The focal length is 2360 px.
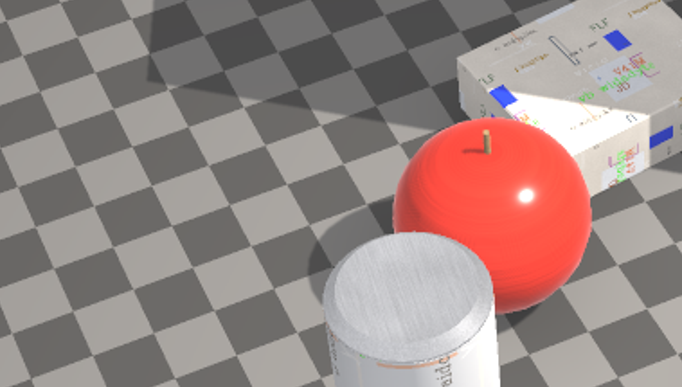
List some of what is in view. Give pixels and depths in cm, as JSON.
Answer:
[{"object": "box", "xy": [605, 81], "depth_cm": 93.1}]

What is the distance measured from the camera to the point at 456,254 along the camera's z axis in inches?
29.00

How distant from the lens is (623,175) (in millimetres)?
931

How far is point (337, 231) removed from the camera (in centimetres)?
93.0

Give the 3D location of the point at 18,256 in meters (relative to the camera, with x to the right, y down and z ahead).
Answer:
(-0.127, 0.025, 0.937)

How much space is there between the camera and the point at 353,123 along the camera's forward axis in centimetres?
97.0

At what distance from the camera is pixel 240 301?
91.0 cm

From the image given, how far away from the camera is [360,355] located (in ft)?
2.360

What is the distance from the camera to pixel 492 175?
2.789 ft

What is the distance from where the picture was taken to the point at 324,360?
2.906 ft
